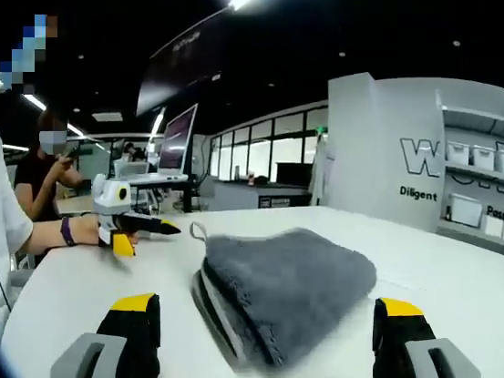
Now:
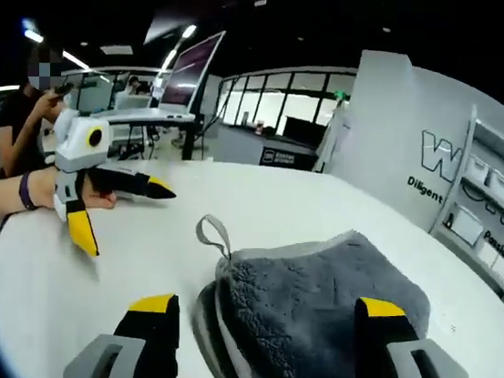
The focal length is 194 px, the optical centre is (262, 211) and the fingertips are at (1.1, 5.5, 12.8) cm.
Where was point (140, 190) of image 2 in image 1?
[155, 229]
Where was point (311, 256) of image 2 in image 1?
[265, 241]
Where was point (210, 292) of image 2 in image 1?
[199, 270]
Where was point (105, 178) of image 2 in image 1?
[130, 222]
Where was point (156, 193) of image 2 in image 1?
[167, 231]
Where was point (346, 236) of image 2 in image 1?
[293, 230]
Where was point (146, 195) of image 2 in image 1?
[160, 232]
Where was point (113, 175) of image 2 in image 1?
[135, 220]
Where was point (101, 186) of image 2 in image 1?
[128, 227]
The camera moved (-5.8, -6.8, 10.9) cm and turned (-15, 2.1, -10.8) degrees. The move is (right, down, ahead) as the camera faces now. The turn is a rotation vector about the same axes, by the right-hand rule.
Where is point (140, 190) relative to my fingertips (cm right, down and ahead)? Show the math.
Match in image 1: (155, 229)
Lens distortion: too large to triangulate
Depth by eye ≈ 23.5 cm
Right of the camera ≈ -17.3 cm
Down from the camera ≈ -3.0 cm
Offset = (right, down, depth) - fingertips = (-17.3, -3.0, 23.5) - (1.1, 5.5, 12.8) = (-18.4, -8.5, 10.7) cm
Between the fingers? no
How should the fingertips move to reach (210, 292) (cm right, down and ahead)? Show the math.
Match in image 1: (199, 270)
Lens distortion: small
Without the rotation = (199, 270) rotated by (15, -2.1, 10.8) degrees = (188, 205)
Parallax in y = 205 - 292 = -87 px
Pixels from centre = 205 - 211 = -6 px
Depth = (focal length × move down - pixels from centre × move ahead) / parallax = (194 × (-6.8) - (-6) × 10.9) / (-87) = (-1319.2 - (-65.4)) / (-87) = -1253.8 / (-87) = 14.4 cm
Right of the camera ≈ -4.2 cm
Down from the camera ≈ 6.6 cm
Offset = (right, down, depth) - fingertips = (-4.2, 6.6, 14.4) - (1.1, 5.5, 12.8) = (-5.3, 1.1, 1.6) cm
Between the fingers? no
